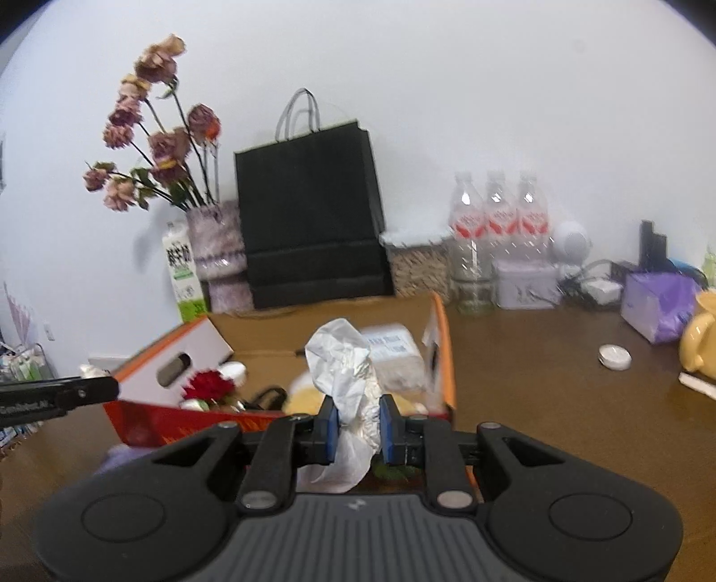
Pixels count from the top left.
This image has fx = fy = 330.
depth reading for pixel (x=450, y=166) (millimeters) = 557
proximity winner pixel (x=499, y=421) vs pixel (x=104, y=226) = pixel (x=499, y=421)
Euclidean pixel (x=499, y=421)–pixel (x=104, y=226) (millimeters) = 1128
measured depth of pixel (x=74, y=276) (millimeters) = 905
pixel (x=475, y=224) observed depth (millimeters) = 534
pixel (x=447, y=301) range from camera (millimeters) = 553
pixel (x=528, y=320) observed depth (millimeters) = 446
